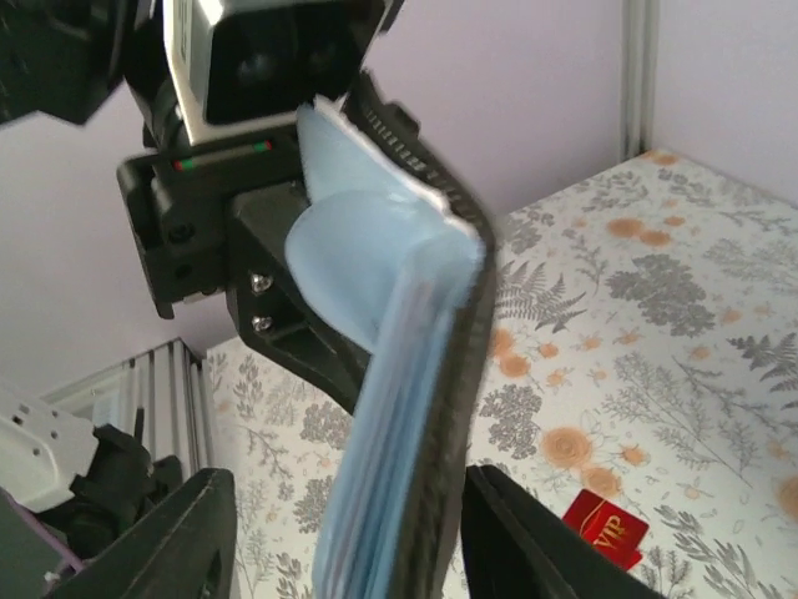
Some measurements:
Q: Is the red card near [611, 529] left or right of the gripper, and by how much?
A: 0.201 metres to the right.
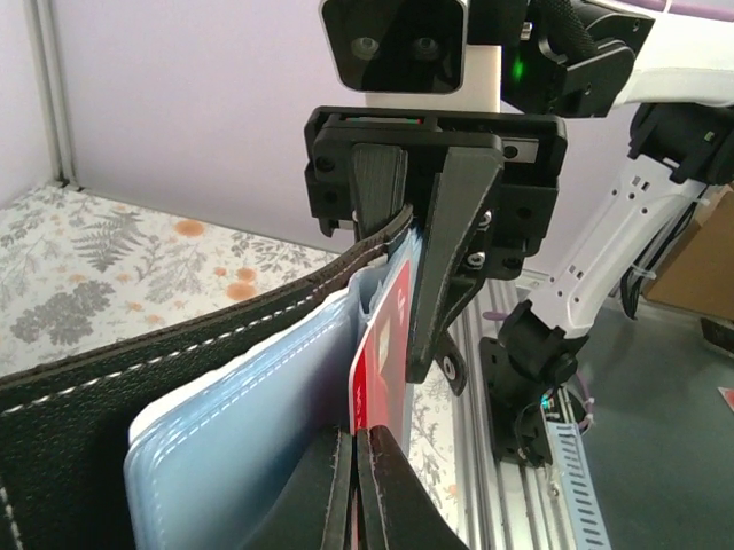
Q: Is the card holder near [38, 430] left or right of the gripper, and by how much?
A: 0.036 metres to the left.
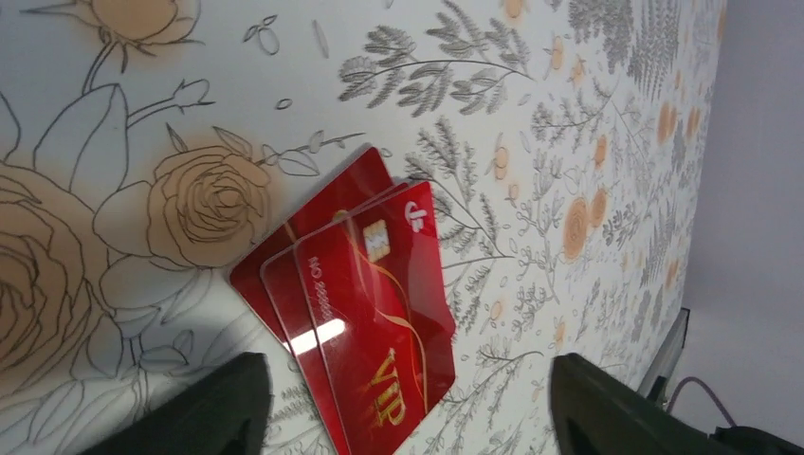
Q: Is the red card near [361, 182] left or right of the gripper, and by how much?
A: 0.014 metres to the left.
